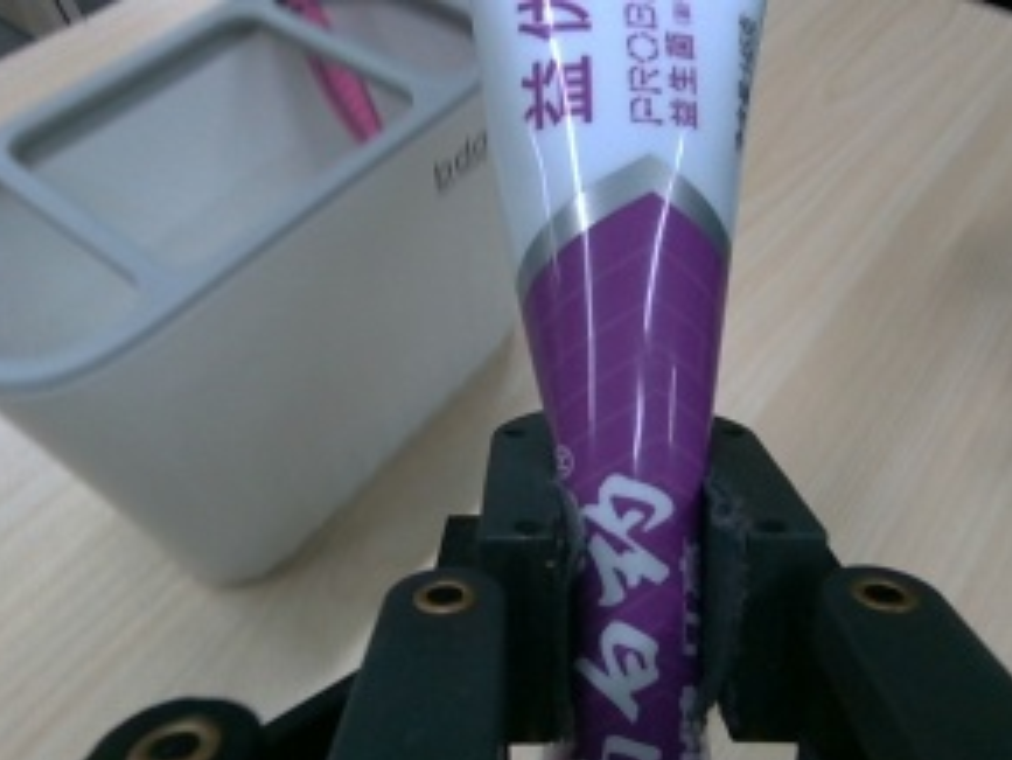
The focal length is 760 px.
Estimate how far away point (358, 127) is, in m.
0.21
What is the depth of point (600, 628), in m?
0.08
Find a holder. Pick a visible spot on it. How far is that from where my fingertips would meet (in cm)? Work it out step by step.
Where the fingertips would meet: pixel (625, 463), depth ≈ 11.2 cm
Holder: pixel (166, 351), depth ≈ 14.6 cm
Ahead = object depth - fingertip depth = 14.6 - 11.2 = 3.4 cm
Right of the fingertips ≈ -8.6 cm
Down from the fingertips ≈ -2.0 cm
Distance = sqrt(ahead^2 + right^2 + down^2) = sqrt(3.4^2 + (-8.6)^2 + (-2.0)^2) = 9.5 cm
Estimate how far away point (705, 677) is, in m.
0.08
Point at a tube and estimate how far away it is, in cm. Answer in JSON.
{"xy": [639, 264], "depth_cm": 8.0}
